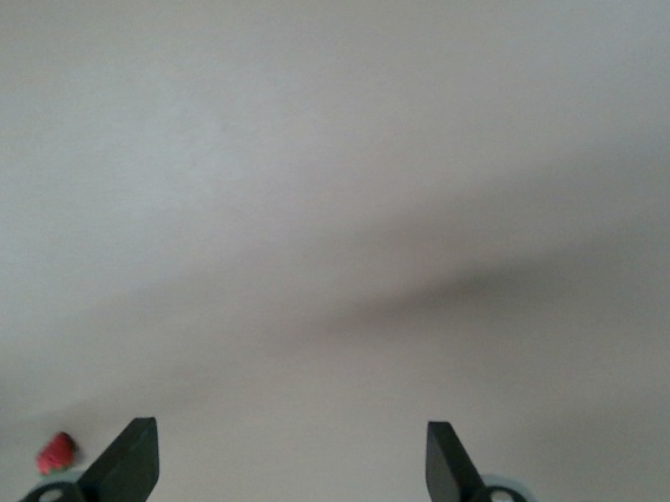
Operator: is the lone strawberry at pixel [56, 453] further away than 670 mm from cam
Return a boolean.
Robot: false
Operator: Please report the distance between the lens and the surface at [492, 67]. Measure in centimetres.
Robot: 36.6
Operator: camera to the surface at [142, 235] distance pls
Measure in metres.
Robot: 0.399
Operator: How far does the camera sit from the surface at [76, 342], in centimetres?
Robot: 42.0
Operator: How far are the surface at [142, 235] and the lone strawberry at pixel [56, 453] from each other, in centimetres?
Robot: 23.2
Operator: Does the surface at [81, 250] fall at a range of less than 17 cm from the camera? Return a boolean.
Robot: false
